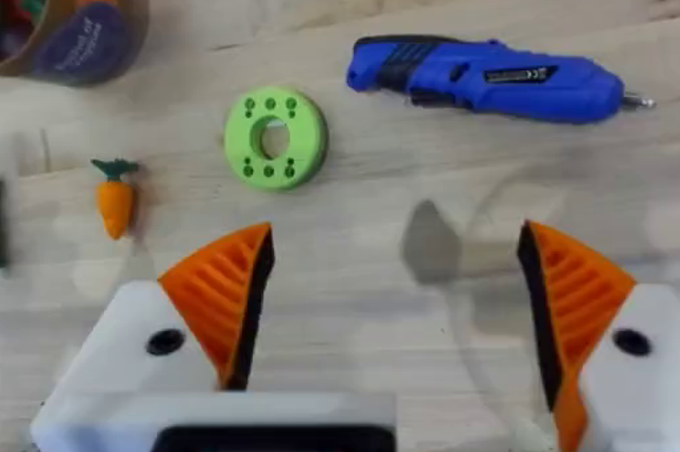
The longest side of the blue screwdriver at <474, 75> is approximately nine inches.
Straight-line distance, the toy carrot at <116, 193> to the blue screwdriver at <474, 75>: thirteen inches.
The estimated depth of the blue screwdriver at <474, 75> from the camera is fourteen inches.
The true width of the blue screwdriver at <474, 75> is two inches.
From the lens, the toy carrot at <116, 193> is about seventeen inches away.
